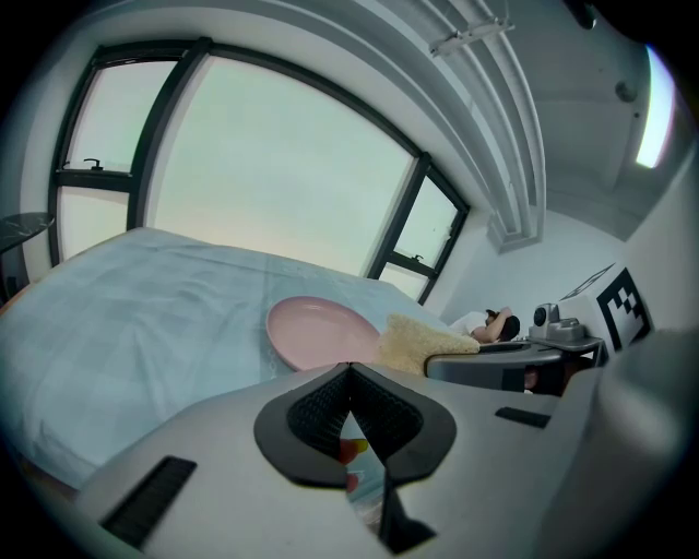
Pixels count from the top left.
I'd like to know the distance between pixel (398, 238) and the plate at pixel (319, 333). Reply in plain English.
It's about 1147 mm.

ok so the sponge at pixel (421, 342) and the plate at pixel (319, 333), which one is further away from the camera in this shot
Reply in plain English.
Looks like the plate.

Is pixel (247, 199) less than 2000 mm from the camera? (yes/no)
Yes

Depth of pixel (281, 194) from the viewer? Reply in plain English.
It's about 880 mm away.

